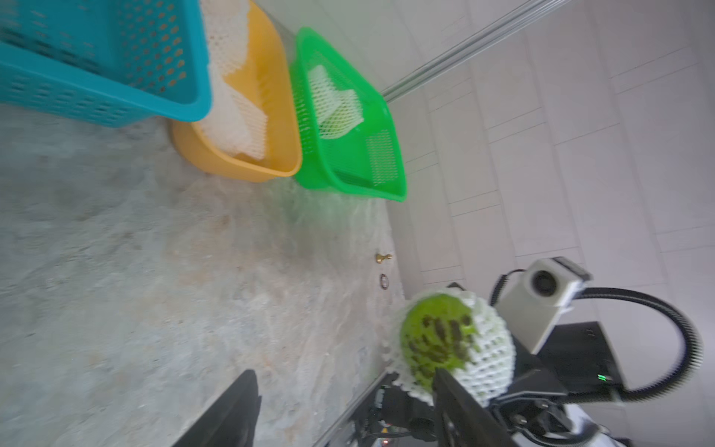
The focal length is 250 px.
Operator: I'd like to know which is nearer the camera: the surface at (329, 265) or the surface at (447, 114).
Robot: the surface at (329, 265)
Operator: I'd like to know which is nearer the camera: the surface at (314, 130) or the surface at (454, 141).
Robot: the surface at (314, 130)
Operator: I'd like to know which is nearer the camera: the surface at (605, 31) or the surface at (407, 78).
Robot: the surface at (605, 31)
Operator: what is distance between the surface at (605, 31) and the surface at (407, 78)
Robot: 43.1 cm
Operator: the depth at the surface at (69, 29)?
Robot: 22.7 cm
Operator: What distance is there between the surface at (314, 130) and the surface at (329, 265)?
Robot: 22.8 cm
